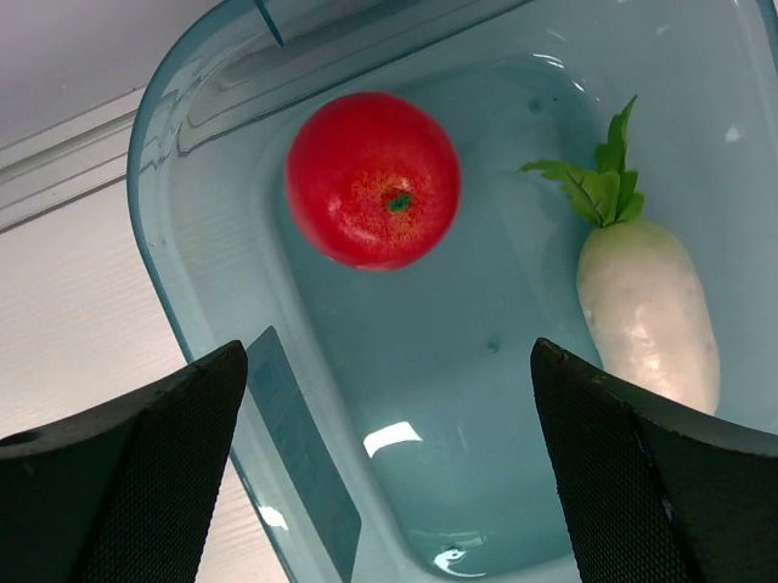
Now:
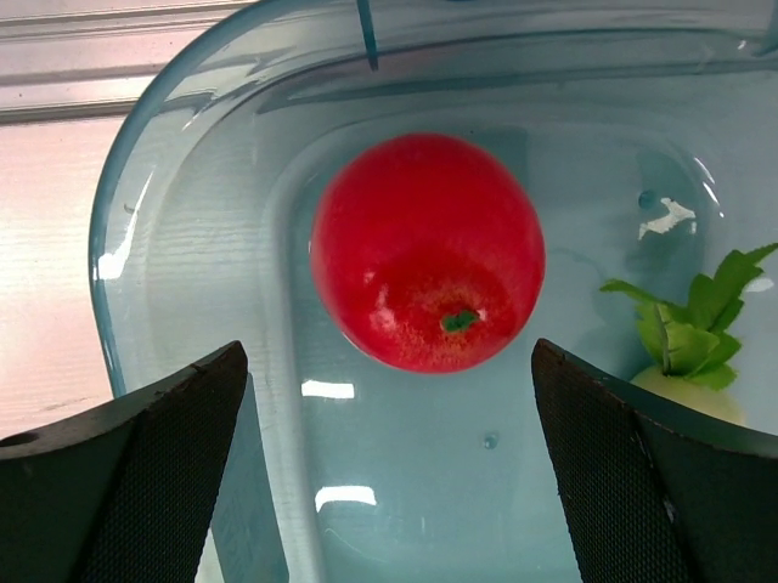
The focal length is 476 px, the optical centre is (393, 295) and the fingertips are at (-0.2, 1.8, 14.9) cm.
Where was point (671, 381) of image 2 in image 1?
[608, 231]
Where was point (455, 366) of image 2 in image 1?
[412, 244]
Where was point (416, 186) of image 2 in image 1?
[338, 123]
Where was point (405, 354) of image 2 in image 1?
[370, 241]
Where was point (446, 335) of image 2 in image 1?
[395, 217]
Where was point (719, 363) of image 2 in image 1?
[630, 195]
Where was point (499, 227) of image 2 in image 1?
[402, 128]
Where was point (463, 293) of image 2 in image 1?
[394, 180]
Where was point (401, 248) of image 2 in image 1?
[342, 167]
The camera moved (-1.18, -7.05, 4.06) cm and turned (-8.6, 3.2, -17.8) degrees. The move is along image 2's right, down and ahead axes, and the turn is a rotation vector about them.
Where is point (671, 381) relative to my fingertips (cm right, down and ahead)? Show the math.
Same point in image 1: (608, 231)
Lens distortion: small
Corrected for the turn = (608, 231) rotated by (8.6, -3.2, 17.8) degrees = (601, 225)
Parallax in y = 225 - 381 = -156 px
Pixels from centre = 225 - 295 = -70 px
Depth = (focal length * move down - pixels from centre * move ahead) / parallax = (476 * (-7.05) - (-70) * 4.06) / (-156) = (-3355.8 - (-284.2)) / (-156) = -3071.6 / (-156) = 19.7 cm
Right of the camera = (x - centre x) * depth / focal length = (671 - 393) * 19.7 / 476 = 11.5 cm
Down from the camera = (y - centre y) * depth / focal length = (381 - 295) * 19.7 / 476 = 3.6 cm
From the fingertips = (right, down, depth) - fingertips = (11.5, 3.6, 19.7) - (-0.2, 1.8, 14.9) = (11.7, 1.8, 4.8) cm
Between the fingers? no
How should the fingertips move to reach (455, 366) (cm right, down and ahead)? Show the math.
Same point in image 1: (412, 244)
Lens distortion: small
Corrected for the turn = (412, 244) rotated by (8.6, -3.2, 17.8) degrees = (412, 176)
Parallax in y = 176 - 366 = -190 px
Pixels from centre = 176 - 295 = -119 px
Depth = (focal length * move down - pixels from centre * move ahead) / parallax = (476 * (-7.05) - (-119) * 4.06) / (-190) = (-3355.8 - (-483.14)) / (-190) = -2872.66 / (-190) = 15.1 cm
Right of the camera = (x - centre x) * depth / focal length = (455 - 393) * 15.1 / 476 = 2.0 cm
Down from the camera = (y - centre y) * depth / focal length = (366 - 295) * 15.1 / 476 = 2.3 cm
From the fingertips = (right, down, depth) - fingertips = (2.0, 2.3, 15.1) - (-0.2, 1.8, 14.9) = (2.2, 0.5, 0.2) cm
Between the fingers? maybe
